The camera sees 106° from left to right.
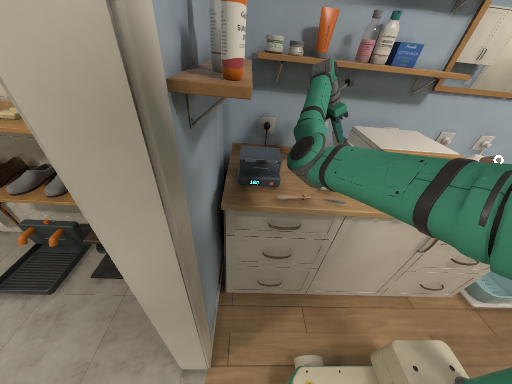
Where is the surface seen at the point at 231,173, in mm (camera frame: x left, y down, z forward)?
(113, -86, 888)

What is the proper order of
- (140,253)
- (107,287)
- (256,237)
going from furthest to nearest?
(107,287) > (256,237) > (140,253)

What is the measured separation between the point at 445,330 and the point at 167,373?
5.340 feet

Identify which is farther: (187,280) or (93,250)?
(93,250)

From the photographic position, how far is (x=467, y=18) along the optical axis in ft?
2.532

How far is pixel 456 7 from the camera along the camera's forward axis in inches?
29.27

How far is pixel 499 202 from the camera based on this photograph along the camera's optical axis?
0.168 m

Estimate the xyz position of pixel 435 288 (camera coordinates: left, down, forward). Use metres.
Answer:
(-1.122, 0.603, 1.202)

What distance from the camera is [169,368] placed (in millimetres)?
948

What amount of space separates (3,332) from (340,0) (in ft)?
7.259

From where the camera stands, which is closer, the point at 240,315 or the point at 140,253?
the point at 140,253

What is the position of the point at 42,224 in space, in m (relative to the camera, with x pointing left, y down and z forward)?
(1.396, 0.212, 1.257)

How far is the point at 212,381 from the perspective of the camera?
92.5 cm

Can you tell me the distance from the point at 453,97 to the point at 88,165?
4.763 feet

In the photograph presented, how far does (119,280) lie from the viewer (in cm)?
126.0

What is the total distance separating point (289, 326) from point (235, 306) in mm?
341

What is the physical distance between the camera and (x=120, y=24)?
0.563 ft

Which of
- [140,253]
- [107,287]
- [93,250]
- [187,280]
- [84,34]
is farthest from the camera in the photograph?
[93,250]

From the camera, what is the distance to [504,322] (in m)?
1.263

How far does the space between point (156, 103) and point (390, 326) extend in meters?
1.638

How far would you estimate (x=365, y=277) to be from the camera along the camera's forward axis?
3.621 ft

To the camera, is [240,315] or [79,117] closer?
[79,117]

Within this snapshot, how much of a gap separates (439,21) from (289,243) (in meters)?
1.103
